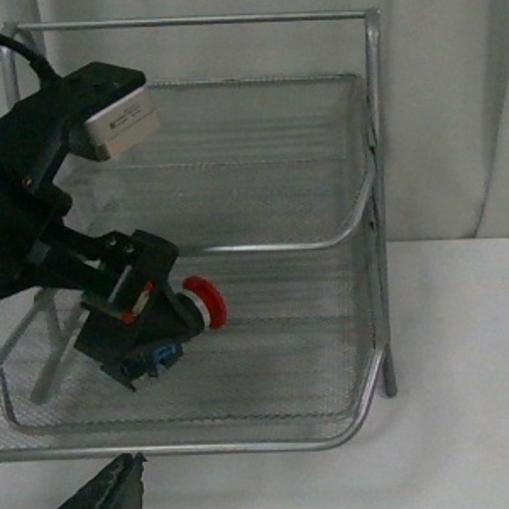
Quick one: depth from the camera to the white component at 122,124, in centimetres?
The camera is 29.9 cm from the white component at 122,124.
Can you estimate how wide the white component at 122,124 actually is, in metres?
Around 0.019 m across.
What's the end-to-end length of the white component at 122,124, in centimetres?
That's around 3.4 cm.
